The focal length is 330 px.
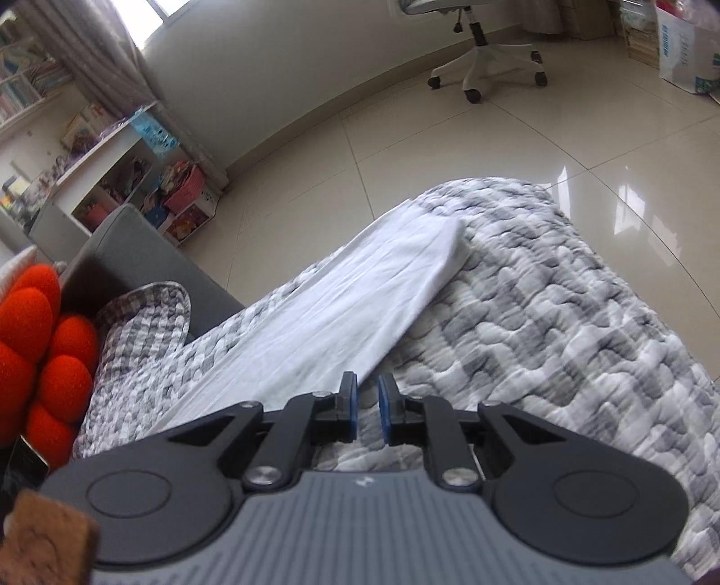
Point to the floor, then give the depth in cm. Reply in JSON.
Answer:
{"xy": [585, 135], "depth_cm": 74.9}

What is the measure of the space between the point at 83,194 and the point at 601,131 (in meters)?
1.766

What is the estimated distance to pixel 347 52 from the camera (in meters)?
1.465

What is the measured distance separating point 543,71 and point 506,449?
4.814 feet

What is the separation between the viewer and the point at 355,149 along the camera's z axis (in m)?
1.316

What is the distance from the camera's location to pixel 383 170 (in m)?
1.110

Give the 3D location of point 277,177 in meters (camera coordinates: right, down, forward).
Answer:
(-0.419, -0.603, 1.551)

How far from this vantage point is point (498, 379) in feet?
0.509

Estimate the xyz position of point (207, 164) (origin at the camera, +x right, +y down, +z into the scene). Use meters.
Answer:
(-0.893, -0.774, 1.677)

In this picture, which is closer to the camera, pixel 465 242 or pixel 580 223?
pixel 465 242

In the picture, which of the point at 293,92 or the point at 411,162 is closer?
the point at 411,162

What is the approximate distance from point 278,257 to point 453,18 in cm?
166.1

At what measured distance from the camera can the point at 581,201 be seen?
2.120 feet

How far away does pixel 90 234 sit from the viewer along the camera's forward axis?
2.826ft

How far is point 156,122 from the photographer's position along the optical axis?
4.181 ft

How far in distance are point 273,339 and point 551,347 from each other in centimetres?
19.1

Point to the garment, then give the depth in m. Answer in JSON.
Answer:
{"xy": [360, 288], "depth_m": 0.231}

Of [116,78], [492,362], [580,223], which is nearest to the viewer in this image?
[492,362]

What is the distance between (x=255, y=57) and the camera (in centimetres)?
139.5
